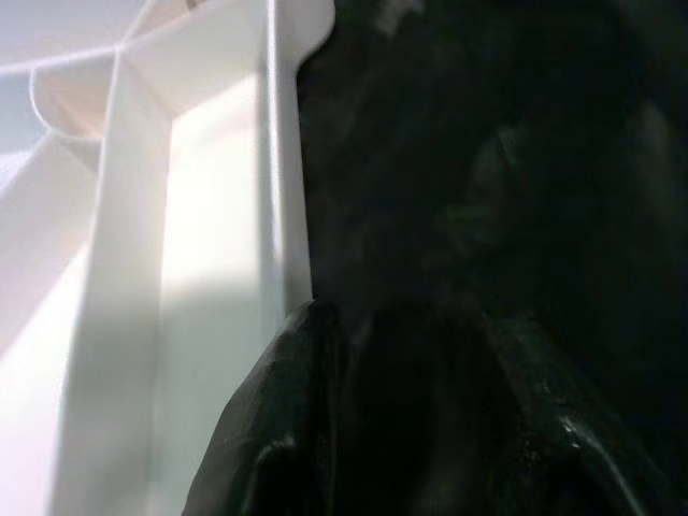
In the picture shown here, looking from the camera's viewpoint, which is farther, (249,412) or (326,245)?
(326,245)

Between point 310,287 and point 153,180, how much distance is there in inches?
3.11

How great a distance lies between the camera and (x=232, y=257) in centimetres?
14.9

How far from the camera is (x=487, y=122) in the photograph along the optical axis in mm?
158

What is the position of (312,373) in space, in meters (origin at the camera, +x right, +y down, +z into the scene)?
(-0.006, 0.018, 0.069)

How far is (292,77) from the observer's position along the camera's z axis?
0.17 m

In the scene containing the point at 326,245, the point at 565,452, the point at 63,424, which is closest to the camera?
the point at 565,452

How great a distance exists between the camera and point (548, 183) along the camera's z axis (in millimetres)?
143

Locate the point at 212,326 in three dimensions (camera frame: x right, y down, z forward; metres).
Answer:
(-0.044, 0.021, 0.139)

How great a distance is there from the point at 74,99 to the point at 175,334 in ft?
0.36

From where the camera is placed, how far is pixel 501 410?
0.222 feet

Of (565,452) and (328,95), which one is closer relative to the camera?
(565,452)

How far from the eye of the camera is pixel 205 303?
0.472 feet

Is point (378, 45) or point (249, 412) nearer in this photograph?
point (249, 412)

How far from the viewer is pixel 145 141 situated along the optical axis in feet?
0.56

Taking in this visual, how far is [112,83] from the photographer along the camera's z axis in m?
0.17

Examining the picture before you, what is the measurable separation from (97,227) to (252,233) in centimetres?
5.0

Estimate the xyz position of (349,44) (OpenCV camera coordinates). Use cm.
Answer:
(0.0, -9.2, 18.8)

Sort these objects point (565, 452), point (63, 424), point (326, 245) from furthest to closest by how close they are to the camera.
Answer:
point (326, 245) → point (63, 424) → point (565, 452)

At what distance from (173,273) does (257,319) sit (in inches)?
1.57

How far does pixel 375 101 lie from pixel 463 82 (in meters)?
0.03

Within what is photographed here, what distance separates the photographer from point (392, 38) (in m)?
0.18

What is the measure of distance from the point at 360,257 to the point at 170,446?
0.08 metres
